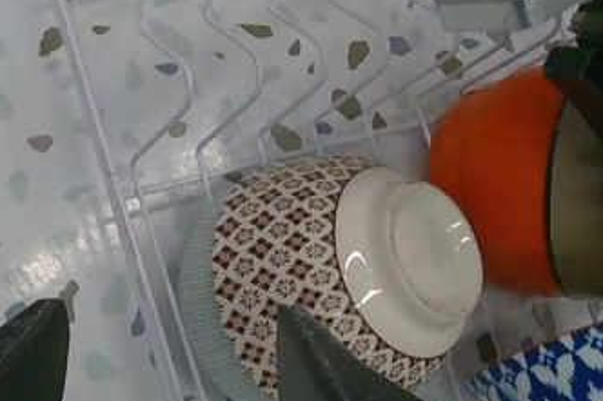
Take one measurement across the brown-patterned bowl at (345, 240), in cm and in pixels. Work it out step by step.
Physical span ≈ 11.9 cm
Edge pixels: (180, 307), (478, 250)
Span in pixels = √((478 − 180)² + (307 − 250)²) = 303 px
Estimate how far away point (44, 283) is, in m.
0.315
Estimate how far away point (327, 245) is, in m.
0.249
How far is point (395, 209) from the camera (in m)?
0.255
